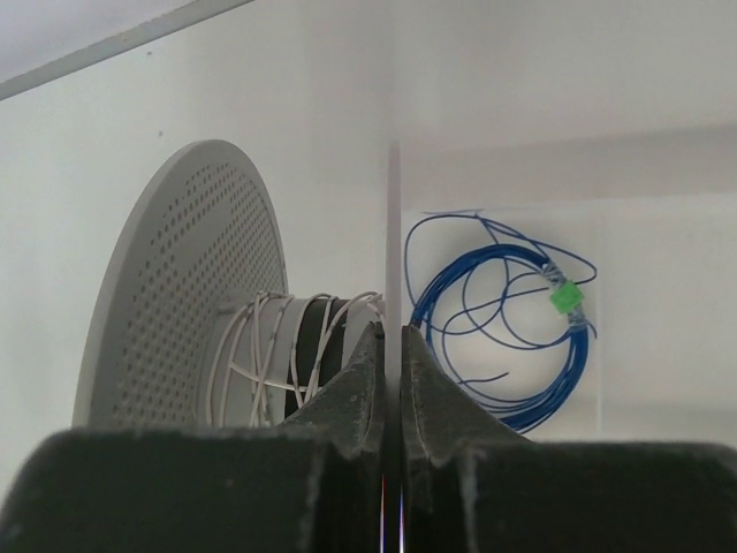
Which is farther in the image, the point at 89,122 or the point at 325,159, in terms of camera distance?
the point at 89,122

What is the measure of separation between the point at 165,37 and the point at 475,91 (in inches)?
13.11

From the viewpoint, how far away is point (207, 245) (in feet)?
0.515

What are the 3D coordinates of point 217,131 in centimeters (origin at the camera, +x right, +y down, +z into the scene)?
(-14.3, -13.7, 47.9)

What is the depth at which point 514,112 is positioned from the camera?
1.163 feet

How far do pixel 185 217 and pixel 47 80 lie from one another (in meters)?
0.587

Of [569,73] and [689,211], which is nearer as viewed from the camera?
[689,211]

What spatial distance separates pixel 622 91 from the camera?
1.056 feet

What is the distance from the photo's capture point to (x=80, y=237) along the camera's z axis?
56.9cm

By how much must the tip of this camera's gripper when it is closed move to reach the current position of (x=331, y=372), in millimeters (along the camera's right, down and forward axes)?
(-19, 13, 4)

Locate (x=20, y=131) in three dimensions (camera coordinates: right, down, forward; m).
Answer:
(-0.416, -0.173, 0.615)

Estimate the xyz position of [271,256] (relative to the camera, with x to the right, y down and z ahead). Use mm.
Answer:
(-41, -9, 215)

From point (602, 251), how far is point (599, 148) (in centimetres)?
7.1

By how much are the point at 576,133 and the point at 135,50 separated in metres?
0.452

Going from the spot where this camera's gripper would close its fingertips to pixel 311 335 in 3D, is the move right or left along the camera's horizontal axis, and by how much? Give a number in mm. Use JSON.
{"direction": "left", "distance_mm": 26}

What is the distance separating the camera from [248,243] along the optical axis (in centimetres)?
18.9

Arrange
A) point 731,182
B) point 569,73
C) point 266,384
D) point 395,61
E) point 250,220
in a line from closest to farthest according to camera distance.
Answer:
point 266,384, point 250,220, point 731,182, point 569,73, point 395,61

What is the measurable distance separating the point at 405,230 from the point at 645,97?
19.1 centimetres

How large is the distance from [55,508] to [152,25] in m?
0.590

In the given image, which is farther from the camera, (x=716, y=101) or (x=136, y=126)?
(x=136, y=126)

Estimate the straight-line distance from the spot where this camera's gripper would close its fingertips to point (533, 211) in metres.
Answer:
0.237

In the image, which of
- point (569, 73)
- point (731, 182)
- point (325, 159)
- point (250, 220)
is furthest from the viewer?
point (325, 159)

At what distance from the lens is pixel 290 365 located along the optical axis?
0.512 ft

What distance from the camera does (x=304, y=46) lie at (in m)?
0.434

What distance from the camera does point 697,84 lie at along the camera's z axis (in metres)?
0.302

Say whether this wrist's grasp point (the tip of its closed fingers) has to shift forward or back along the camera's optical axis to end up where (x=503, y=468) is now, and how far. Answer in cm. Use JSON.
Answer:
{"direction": "back", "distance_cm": 11.8}

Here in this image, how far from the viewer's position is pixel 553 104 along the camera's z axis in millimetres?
342
